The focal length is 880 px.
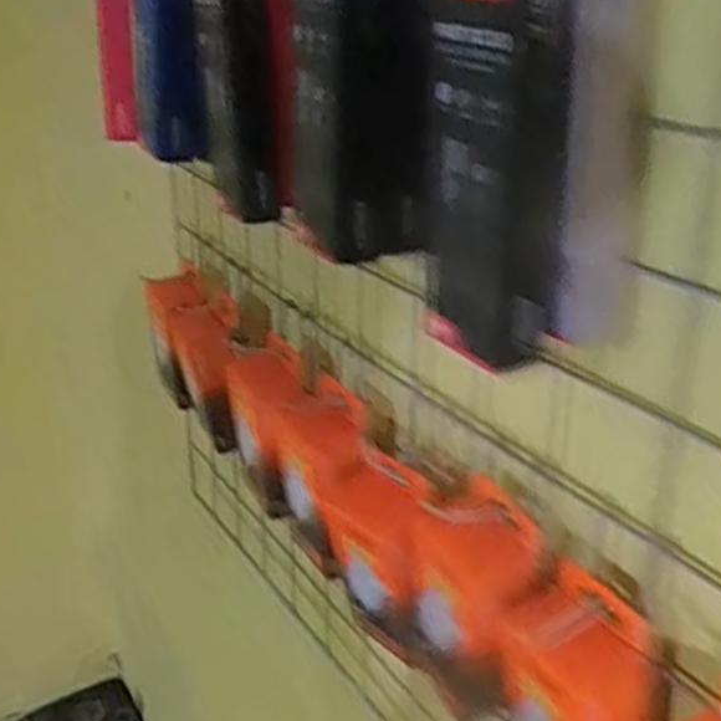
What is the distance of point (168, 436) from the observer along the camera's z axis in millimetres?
1490

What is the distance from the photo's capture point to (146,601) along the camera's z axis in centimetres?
167.5

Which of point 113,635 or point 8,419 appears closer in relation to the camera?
point 8,419

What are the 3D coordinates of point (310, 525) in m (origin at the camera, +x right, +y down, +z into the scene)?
(-0.032, 0.107, 0.575)

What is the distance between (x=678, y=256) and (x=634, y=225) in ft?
0.068

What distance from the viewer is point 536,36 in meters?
0.295

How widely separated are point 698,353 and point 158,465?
1.300 m

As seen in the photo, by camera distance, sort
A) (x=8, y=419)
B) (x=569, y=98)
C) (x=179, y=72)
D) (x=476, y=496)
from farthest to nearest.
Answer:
(x=8, y=419) > (x=179, y=72) > (x=476, y=496) > (x=569, y=98)

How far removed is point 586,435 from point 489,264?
117mm

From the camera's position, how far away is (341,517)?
500mm

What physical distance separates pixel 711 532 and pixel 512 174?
0.167 meters

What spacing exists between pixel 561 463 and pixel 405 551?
99mm

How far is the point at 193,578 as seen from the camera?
167.7cm

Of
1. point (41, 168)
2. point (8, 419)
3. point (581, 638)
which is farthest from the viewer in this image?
point (8, 419)

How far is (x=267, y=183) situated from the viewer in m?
0.508

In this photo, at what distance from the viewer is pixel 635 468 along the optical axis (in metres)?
0.387

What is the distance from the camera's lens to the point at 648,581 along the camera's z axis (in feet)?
1.264

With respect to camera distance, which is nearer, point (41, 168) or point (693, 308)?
point (693, 308)

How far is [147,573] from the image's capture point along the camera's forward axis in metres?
1.657

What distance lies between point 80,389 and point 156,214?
493 millimetres

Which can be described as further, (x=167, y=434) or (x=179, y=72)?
(x=167, y=434)

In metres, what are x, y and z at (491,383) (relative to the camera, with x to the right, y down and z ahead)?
(0.070, 0.012, 0.465)

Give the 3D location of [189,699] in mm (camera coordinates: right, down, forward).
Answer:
(-327, 649, 1717)
